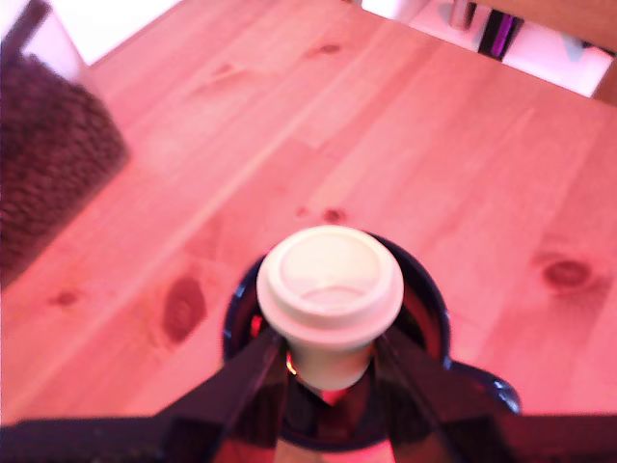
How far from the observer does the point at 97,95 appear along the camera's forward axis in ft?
0.934

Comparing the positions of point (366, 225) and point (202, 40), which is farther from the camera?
point (202, 40)

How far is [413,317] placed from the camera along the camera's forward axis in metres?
0.172

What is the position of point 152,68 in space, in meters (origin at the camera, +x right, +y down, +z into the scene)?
(-0.128, -0.137, 0.367)

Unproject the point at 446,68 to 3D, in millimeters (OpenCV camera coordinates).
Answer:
(113, -132, 355)

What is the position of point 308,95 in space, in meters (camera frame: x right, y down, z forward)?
(0.001, -0.107, 0.345)

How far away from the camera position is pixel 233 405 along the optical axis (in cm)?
8.4

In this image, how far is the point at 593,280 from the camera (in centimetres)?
26.0

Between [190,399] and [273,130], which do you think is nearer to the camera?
[190,399]

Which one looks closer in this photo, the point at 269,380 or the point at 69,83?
the point at 269,380

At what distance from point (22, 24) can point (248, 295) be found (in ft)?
0.629

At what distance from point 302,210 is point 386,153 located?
76 mm

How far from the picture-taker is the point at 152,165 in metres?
0.315

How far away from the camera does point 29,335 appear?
254 millimetres

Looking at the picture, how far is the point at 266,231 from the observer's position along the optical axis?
11.18 inches

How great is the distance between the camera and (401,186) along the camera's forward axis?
0.978 ft

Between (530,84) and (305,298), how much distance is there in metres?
0.326

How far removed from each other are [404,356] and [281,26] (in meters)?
0.360

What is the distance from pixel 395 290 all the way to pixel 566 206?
0.778 ft

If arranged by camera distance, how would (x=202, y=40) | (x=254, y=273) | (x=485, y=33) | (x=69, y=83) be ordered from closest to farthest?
(x=254, y=273) → (x=69, y=83) → (x=202, y=40) → (x=485, y=33)

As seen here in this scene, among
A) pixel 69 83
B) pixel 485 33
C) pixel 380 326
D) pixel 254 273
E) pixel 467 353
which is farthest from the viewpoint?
pixel 485 33

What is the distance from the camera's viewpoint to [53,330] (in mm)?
255
